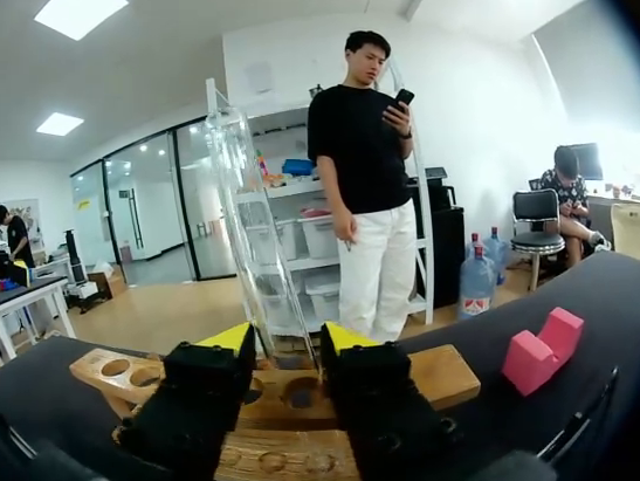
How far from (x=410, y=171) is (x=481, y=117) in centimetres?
123.0

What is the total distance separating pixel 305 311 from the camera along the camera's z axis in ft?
5.011

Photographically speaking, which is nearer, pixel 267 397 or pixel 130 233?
pixel 267 397

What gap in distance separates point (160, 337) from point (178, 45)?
8.800 feet

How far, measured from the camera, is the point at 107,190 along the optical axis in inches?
117.48

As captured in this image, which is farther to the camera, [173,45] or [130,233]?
[130,233]

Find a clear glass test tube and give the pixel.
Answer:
(253,207)

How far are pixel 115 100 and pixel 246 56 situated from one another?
194.1cm

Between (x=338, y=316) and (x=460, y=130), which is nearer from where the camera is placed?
(x=338, y=316)

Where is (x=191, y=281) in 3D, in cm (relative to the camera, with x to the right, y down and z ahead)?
(-183.8, 60.5, 319.1)

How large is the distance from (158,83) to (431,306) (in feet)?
11.281

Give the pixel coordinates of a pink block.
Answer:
(542,351)

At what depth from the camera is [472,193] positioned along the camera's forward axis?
5.936 ft

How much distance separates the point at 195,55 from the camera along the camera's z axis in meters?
1.726

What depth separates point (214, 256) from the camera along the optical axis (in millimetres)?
3275

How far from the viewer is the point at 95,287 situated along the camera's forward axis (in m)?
2.348

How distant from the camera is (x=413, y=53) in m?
1.571

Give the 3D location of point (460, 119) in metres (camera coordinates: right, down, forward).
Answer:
(1.229, -1.007, 1.686)

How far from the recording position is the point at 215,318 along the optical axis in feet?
6.567
